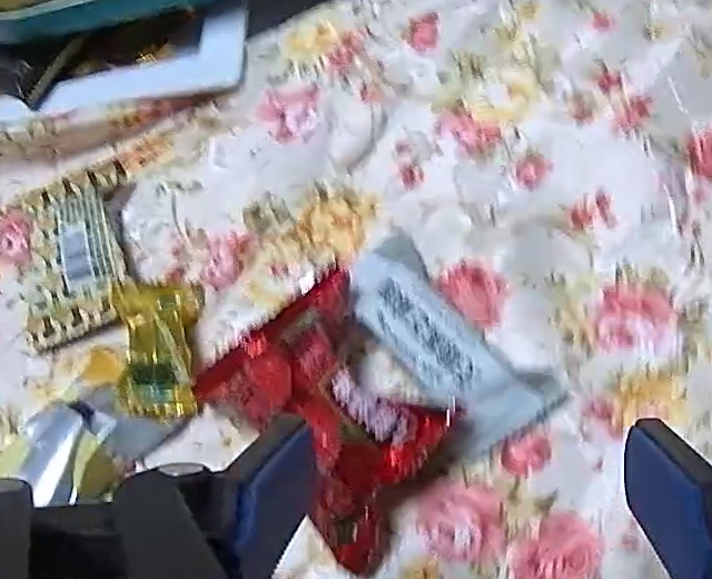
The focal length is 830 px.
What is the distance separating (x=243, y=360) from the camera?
25.6 cm

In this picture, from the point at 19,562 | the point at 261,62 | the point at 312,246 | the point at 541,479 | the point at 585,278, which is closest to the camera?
the point at 19,562

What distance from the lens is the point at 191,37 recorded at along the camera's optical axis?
1.166 feet

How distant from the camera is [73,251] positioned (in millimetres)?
305

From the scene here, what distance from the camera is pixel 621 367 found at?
9.93 inches

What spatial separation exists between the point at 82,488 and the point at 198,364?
0.061 metres

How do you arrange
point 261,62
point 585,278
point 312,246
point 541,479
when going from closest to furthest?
point 541,479 < point 585,278 < point 312,246 < point 261,62

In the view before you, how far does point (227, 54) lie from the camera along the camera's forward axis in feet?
1.101

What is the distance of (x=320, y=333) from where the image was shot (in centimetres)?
24.2

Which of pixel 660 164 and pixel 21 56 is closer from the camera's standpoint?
pixel 660 164

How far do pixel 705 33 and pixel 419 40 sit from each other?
115mm

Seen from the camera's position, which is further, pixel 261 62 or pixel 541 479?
pixel 261 62

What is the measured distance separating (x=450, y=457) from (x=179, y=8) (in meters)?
0.243

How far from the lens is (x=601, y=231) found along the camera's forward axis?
0.902 ft

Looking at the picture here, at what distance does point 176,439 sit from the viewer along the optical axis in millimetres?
278

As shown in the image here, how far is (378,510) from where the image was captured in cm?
23.4

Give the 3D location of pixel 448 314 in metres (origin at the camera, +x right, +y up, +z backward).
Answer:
(0.028, -0.008, -0.252)

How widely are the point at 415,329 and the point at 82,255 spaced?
134mm

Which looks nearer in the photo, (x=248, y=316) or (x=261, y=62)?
(x=248, y=316)

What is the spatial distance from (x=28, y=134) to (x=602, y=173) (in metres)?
0.237

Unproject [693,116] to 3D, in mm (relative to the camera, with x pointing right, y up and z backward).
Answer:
(124, 63, -284)

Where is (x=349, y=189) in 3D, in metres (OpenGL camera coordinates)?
(-0.002, 0.037, -0.306)

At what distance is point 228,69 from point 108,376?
0.434 ft
